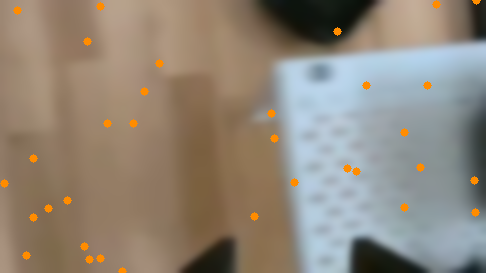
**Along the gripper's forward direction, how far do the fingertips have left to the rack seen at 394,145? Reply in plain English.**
The remaining forward travel before the fingers are even with the rack seen at 394,145 is 0.112 m.

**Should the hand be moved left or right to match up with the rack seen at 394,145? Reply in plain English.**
The side of the gripper that the rack seen at 394,145 is on is the right.

